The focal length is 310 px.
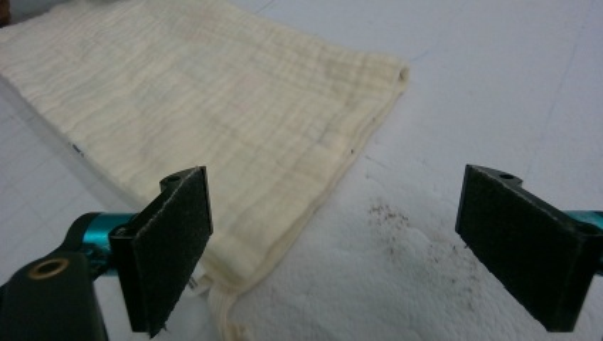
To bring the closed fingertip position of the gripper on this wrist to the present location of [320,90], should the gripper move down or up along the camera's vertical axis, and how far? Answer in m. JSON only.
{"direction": "up", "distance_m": 0.052}

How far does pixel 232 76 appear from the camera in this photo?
0.19 metres

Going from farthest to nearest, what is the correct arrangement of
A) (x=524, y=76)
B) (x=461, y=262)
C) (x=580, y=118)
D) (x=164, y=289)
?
(x=524, y=76), (x=580, y=118), (x=461, y=262), (x=164, y=289)

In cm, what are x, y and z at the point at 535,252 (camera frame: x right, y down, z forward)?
(5.2, 1.8, 6.8)

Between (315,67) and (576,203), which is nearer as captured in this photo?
(576,203)

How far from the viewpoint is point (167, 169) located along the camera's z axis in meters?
0.16

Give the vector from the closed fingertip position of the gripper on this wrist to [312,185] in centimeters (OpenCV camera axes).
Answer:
(-0.4, 0.0, 2.7)

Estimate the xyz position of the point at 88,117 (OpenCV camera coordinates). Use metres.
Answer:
(-0.130, -0.032, 0.189)

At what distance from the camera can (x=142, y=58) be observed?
0.712ft

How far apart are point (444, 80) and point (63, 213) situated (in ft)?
0.70

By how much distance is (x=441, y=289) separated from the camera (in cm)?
11.3

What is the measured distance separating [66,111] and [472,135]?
9.34 inches

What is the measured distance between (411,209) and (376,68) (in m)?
0.08

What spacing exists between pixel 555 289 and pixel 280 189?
10.1 cm

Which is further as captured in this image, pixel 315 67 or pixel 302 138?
pixel 315 67

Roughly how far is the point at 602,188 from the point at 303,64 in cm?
15.2

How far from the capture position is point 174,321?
4.57 inches

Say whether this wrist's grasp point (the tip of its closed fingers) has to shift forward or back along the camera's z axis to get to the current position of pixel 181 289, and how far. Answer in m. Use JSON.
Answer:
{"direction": "back", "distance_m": 0.033}

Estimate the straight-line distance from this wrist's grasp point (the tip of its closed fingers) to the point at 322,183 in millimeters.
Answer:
27

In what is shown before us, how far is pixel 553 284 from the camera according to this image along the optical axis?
2.52 inches

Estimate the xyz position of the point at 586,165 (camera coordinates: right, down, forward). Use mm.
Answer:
(127, -2, 136)

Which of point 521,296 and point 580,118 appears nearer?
point 521,296

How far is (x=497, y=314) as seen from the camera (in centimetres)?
10.6

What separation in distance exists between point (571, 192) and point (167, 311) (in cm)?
15.8

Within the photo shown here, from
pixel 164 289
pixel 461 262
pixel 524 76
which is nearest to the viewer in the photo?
pixel 164 289

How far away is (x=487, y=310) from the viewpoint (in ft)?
0.35

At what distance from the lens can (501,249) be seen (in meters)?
0.08
